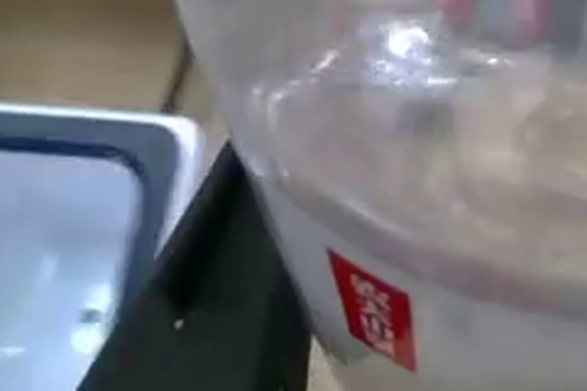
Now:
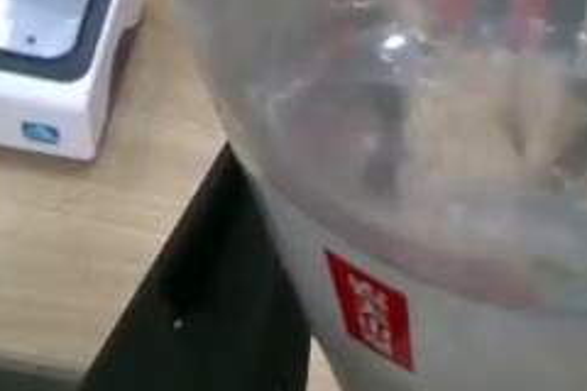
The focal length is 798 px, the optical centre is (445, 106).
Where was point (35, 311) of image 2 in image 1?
out of view
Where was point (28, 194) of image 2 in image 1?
out of view
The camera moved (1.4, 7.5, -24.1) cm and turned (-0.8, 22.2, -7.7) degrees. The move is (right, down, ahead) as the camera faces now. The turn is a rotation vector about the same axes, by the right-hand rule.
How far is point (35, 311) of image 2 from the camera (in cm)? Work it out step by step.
In image 1: out of view, so can't triangulate
Estimated depth ~ 39.4 cm
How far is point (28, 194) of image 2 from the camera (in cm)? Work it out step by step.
In image 1: out of view, so can't triangulate
Estimated depth ~ 41.7 cm
